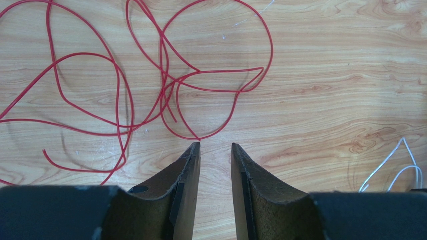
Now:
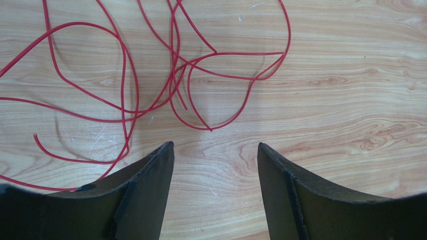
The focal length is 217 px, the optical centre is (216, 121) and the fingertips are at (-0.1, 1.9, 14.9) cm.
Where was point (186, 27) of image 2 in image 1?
[174, 48]
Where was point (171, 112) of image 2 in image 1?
[162, 124]
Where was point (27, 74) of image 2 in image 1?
[36, 97]
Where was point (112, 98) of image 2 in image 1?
[109, 114]
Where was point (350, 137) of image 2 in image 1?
[338, 141]
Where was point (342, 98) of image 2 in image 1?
[327, 104]
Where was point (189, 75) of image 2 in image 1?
[177, 91]
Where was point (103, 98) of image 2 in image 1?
[100, 115]
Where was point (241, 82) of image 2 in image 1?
[227, 94]
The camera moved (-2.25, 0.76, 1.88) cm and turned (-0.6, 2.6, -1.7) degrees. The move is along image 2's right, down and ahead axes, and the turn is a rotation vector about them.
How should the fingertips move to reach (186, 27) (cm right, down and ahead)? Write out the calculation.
In image 1: (174, 48)
Lens distortion: small
Without the rotation = (174, 48) rotated by (0.6, -2.6, 1.7) degrees = (166, 43)
Disparity in x = 166 - 186 = -20 px
Pixels from centre = 166 - 216 = -50 px
Depth = (focal length · move right - pixels from centre · move ahead) / disparity = (217 · (-2.25) - (-50) · 1.88) / (-20) = (-488.25 - (-94)) / (-20) = -394.25 / (-20) = 19.7 cm
Right of the camera = (x - centre x) · depth / focal length = (186 - 216) · 19.7 / 217 = -2.7 cm
Down from the camera = (y - centre y) · depth / focal length = (27 - 121) · 19.7 / 217 = -8.5 cm
Offset = (right, down, depth) - fingertips = (-2.7, -8.5, 19.7) - (-0.1, 1.9, 14.9) = (-2.6, -10.4, 4.8) cm
Is that point where the fingertips would close? no
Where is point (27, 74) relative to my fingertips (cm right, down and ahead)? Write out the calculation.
In image 1: (36, 97)
Lens distortion: small
Without the rotation = (36, 97) rotated by (0.6, -2.6, 1.7) degrees = (19, 88)
Disparity in y = 88 - 74 = 14 px
Pixels from centre = 88 - 121 = -33 px
Depth = (focal length · move down - pixels from centre · move ahead) / disparity = (217 · 0.76 - (-33) · 1.88) / 14 = (164.92 - (-62.04)) / 14 = 226.96 / 14 = 16.2 cm
Right of the camera ≈ -14.3 cm
Down from the camera ≈ -3.6 cm
Offset = (right, down, depth) - fingertips = (-14.3, -3.6, 16.2) - (-0.1, 1.9, 14.9) = (-14.2, -5.5, 1.3) cm
Is that point where the fingertips would close? no
